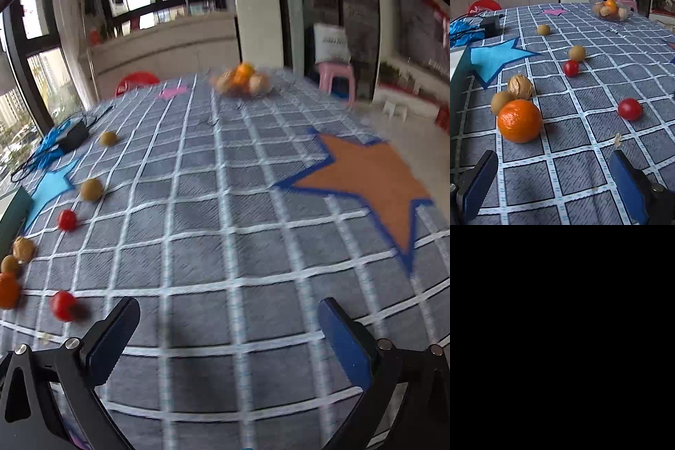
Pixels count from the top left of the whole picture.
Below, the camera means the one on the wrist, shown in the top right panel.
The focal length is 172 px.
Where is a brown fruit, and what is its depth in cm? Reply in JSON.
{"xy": [500, 102], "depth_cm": 16.1}
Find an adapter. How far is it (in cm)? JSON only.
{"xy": [492, 26], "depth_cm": 33.8}
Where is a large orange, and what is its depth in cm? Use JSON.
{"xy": [519, 120], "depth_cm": 13.3}
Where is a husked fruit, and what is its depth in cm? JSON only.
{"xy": [519, 86], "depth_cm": 18.0}
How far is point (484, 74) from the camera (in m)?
0.24
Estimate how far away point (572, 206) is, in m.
0.11
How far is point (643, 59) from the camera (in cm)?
25.8
